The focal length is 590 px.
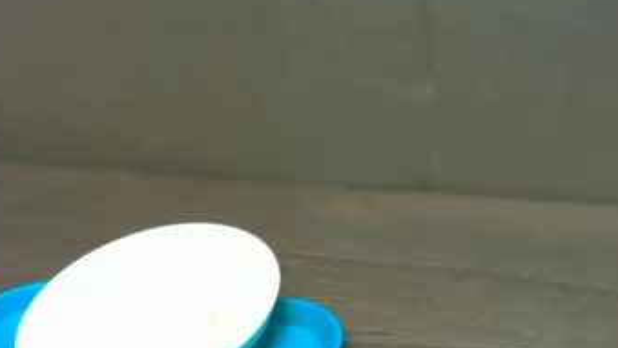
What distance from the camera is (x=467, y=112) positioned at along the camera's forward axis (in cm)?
59.4

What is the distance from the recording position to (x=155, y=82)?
73.4 cm

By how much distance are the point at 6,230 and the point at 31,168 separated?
216mm

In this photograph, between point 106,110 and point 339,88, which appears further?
point 106,110

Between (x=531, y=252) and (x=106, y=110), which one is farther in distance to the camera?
(x=106, y=110)

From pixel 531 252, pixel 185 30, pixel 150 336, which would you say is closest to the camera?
pixel 150 336

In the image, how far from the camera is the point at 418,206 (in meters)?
0.608

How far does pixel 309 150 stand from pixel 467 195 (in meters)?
0.187

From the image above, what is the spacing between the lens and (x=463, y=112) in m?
0.595

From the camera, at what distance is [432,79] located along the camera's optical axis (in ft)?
1.953

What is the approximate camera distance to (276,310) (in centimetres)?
43.8

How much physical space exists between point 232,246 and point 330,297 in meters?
0.088

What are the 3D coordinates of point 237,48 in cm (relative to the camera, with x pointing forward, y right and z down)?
(66.8, -7.6, -13.7)

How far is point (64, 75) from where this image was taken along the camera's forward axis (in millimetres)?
795

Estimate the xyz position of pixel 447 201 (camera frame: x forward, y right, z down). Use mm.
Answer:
(615, 147, 29)

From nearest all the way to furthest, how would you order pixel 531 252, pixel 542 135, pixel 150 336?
pixel 150 336, pixel 531 252, pixel 542 135

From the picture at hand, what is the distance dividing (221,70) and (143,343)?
1.179 ft

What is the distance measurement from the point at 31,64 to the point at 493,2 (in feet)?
1.955

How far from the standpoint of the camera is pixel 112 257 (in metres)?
0.487

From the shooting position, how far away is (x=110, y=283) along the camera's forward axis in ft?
1.553

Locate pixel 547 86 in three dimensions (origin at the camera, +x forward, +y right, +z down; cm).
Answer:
(55.3, 22.7, -8.3)

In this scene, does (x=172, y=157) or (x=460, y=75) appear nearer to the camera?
(x=460, y=75)

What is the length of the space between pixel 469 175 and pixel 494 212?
59 millimetres
